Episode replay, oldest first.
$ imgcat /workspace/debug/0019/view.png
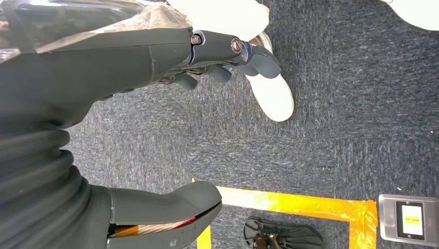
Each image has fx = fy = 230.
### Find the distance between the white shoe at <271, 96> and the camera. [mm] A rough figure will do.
approx. 631mm

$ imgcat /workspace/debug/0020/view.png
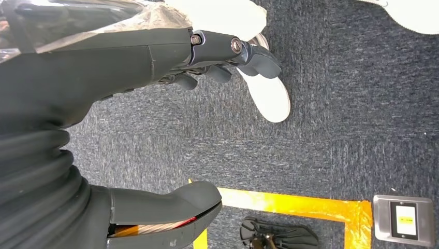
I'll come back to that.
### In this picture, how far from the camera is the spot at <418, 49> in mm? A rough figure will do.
approx. 528mm

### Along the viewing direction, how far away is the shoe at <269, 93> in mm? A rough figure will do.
approx. 629mm

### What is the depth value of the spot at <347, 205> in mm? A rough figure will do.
approx. 603mm

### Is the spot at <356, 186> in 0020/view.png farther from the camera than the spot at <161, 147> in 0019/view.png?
no

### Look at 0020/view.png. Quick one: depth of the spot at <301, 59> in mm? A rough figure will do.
approx. 632mm

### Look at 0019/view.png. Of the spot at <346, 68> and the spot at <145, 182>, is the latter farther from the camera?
yes

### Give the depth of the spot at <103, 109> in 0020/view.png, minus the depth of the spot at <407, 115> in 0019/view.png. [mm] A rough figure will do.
430mm

